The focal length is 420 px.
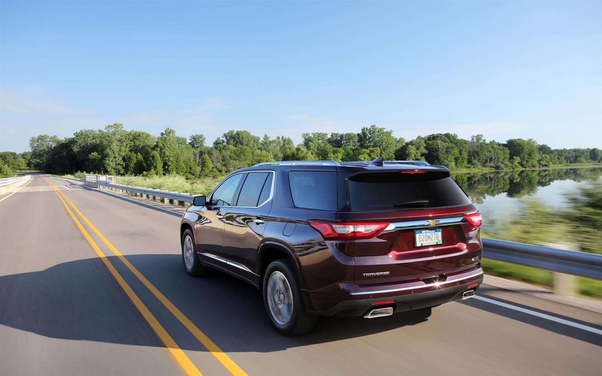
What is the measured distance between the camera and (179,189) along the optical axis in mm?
27453

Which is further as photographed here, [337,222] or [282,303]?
[282,303]

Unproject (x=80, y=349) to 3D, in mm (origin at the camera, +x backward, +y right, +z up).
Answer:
(-4027, -2105, -1547)

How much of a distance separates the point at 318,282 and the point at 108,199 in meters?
25.6

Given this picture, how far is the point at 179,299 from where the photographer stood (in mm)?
5582

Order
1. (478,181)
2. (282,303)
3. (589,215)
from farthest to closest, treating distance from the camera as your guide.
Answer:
(478,181), (589,215), (282,303)

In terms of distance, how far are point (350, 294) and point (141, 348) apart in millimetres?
2078

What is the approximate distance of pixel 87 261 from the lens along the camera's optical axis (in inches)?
320

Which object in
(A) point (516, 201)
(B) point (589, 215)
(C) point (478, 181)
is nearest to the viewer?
(B) point (589, 215)

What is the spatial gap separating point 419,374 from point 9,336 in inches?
162

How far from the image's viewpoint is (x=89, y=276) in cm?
697

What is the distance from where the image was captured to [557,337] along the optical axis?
4074 mm

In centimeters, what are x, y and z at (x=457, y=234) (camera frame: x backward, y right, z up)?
(-406, 150, -44)

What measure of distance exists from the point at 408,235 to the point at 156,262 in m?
5.67

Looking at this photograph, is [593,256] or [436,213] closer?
[436,213]

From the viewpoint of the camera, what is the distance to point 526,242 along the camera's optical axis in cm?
777

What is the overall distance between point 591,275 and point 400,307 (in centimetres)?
264

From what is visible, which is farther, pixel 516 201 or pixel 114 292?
pixel 516 201

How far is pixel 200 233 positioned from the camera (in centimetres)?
644

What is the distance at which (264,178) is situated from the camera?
507cm

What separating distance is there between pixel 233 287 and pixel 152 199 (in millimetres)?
20840

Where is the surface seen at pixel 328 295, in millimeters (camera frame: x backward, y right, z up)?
(-3715, 245, -953)

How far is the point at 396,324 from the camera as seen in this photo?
4504 millimetres
